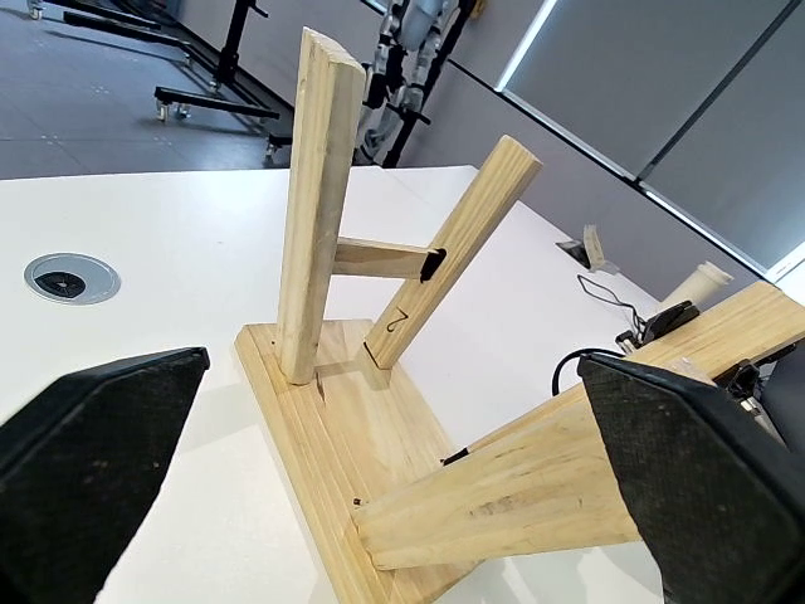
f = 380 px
What is the longest dimension of the wooden bar at column 331, row 76? (Unit: m) Digits only.
0.21
Please report the distance between the lens and the wooden bar at column 331, row 76. (Unit: m) Digits only.
0.16
